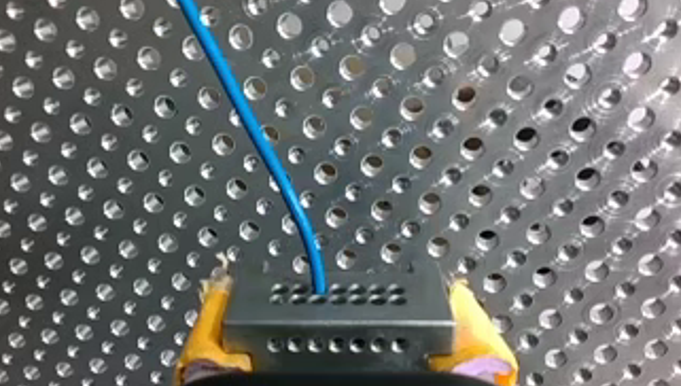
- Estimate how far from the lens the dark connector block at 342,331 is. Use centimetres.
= 11.3
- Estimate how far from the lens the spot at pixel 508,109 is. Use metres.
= 0.244
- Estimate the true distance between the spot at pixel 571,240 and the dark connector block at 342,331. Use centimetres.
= 17.3
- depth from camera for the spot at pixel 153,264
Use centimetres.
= 29.6
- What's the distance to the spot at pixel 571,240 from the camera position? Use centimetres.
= 25.9
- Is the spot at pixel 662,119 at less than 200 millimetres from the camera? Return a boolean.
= false
